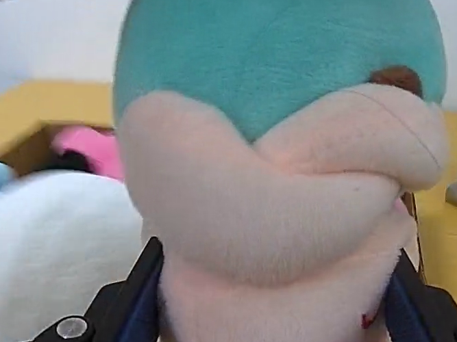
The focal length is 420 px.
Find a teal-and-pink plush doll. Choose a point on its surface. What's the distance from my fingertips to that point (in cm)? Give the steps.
Where the fingertips would meet: pixel (276, 249), depth ≈ 12.9 cm
Teal-and-pink plush doll: pixel (279, 44), depth ≈ 9.4 cm
Ahead = object depth - fingertip depth = 9.4 - 12.9 = -3.5 cm
Right of the fingertips ≈ 0.0 cm
Down from the fingertips ≈ -5.7 cm
Straight-line distance = √(ahead² + right² + down²) = √((-3.5)² + 0.0² + (-5.7)²) = 6.7 cm
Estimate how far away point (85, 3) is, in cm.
86.9
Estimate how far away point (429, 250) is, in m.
0.402
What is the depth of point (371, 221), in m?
0.095
